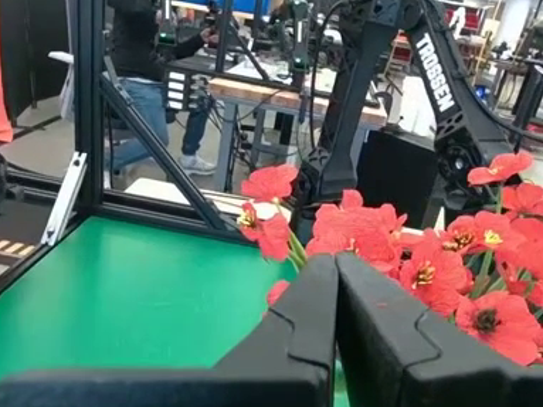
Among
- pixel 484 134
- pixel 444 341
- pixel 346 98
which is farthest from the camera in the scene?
pixel 346 98

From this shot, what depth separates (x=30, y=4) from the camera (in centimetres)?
337.4

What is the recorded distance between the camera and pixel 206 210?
0.747 meters

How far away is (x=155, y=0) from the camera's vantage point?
2144 mm

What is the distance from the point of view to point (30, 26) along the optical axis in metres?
3.424

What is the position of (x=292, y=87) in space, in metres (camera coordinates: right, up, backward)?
(0.096, 0.514, -2.021)

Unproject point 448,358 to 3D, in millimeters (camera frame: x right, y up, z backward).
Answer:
(23, -20, -59)

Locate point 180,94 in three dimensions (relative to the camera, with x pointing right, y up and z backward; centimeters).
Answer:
(-41.4, 50.1, -210.6)

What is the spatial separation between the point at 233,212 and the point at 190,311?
0.901 ft

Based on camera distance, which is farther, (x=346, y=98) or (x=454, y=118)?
(x=346, y=98)

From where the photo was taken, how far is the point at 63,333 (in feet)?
1.694

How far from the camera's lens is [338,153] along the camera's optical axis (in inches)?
26.35

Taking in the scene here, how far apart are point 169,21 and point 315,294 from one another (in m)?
2.310

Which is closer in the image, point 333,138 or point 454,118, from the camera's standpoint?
point 454,118

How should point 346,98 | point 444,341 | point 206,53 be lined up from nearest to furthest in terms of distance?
point 444,341
point 346,98
point 206,53

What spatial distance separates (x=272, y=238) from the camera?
0.252m

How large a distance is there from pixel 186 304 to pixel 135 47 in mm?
1884

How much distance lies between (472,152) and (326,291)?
17.68 inches

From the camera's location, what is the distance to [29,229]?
0.698 meters

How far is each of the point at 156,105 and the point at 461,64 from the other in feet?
6.103

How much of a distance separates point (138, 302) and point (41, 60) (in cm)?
367.5

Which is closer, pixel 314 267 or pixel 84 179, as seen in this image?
pixel 314 267

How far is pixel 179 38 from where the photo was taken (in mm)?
2249
